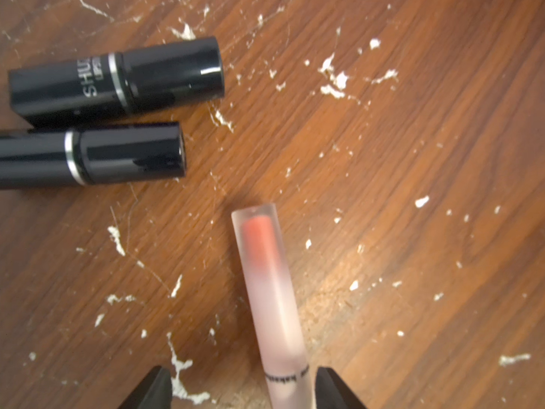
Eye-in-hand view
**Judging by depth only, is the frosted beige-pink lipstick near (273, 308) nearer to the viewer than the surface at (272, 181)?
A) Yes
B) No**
A

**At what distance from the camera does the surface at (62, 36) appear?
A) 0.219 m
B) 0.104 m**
B

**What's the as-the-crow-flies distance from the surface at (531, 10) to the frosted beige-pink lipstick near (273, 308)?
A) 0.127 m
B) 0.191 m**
B

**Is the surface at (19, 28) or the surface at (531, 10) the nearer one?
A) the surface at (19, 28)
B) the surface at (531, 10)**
A

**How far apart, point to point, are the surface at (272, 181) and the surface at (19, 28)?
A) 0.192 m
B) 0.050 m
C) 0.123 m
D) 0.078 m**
C

